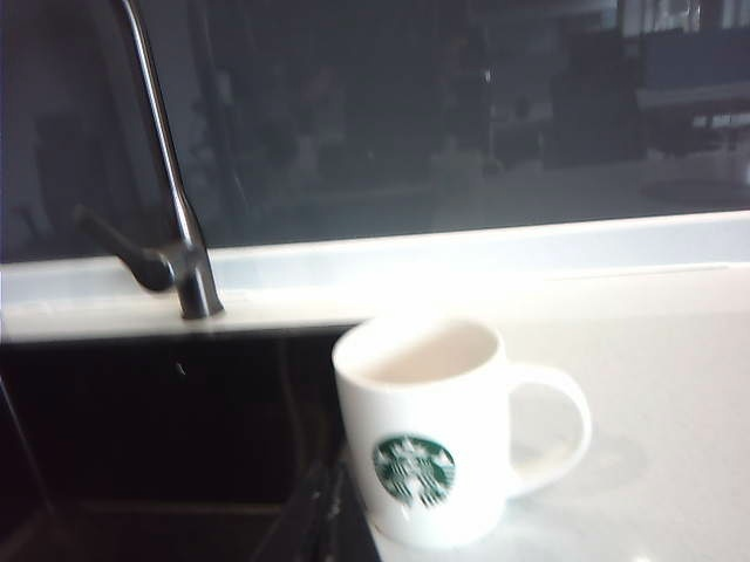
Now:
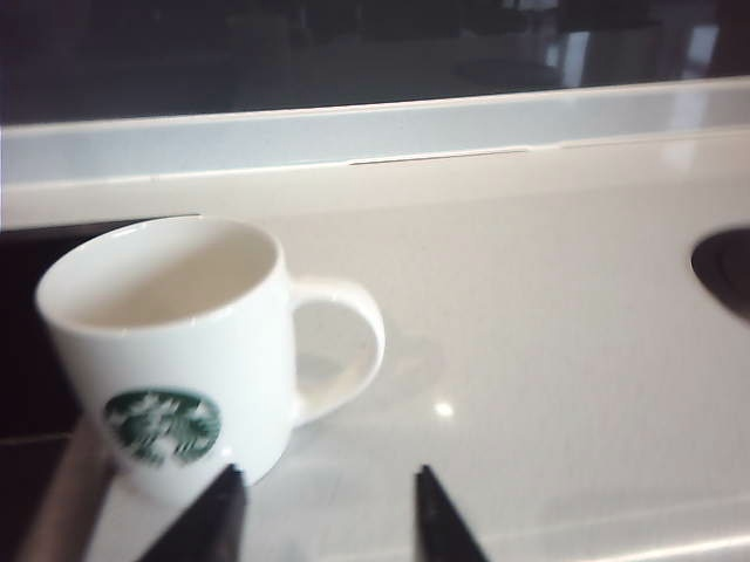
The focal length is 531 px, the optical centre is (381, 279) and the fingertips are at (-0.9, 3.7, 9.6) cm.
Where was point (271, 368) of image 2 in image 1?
[494, 434]
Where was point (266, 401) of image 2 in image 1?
[490, 463]
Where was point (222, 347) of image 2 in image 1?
[460, 408]
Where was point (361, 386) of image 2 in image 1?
[564, 472]
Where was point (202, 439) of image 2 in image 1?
[442, 487]
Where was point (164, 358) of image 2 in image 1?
[418, 411]
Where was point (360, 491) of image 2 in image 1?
out of view
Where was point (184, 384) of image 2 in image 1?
[431, 435]
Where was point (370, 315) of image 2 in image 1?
[579, 404]
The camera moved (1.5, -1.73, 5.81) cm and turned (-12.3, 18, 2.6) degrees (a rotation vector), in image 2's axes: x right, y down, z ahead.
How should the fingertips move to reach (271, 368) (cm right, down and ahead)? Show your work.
Same point in image 1: (494, 434)
Lens distortion: small
With the camera's turn undone = (494, 434) rotated by (12.3, -18, -2.6) degrees = (328, 312)
Parallax in x = 328 - 271 = 57 px
Pixels from centre = 328 - 381 = -53 px
Depth = (focal length * move right - pixels from centre * move ahead) / parallax = (531 * 1.5 - (-53) * 5.81) / 57 = (796.5 - (-307.93)) / 57 = 1104.43 / 57 = 19.4 cm
Right of the camera = (x - centre x) * depth / focal length = (271 - 381) * 19.4 / 531 = -4.0 cm
Down from the camera = (y - centre y) * depth / focal length = (368 - 279) * 19.4 / 531 = 3.3 cm
Offset = (right, down, depth) - fingertips = (-4.0, 3.3, 19.4) - (-0.9, 3.7, 9.6) = (-3.1, -0.4, 9.8) cm
Between the fingers? no
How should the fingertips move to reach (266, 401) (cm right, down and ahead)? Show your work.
Same point in image 1: (490, 463)
Lens distortion: small
With the camera's turn undone = (490, 463) rotated by (12.3, -18, -2.6) degrees = (325, 339)
Parallax in y = 339 - 401 = -62 px
Pixels from centre = 339 - 279 = 60 px
Depth = (focal length * move down - pixels from centre * move ahead) / parallax = (531 * (-1.73) - 60 * 5.81) / (-62) = (-918.63 - 348.6) / (-62) = -1267.23 / (-62) = 20.4 cm
Right of the camera = (x - centre x) * depth / focal length = (266 - 381) * 20.4 / 531 = -4.4 cm
Down from the camera = (y - centre y) * depth / focal length = (401 - 279) * 20.4 / 531 = 4.7 cm
Offset = (right, down, depth) - fingertips = (-4.4, 4.7, 20.4) - (-0.9, 3.7, 9.6) = (-3.5, 1.0, 10.8) cm
Between the fingers? no
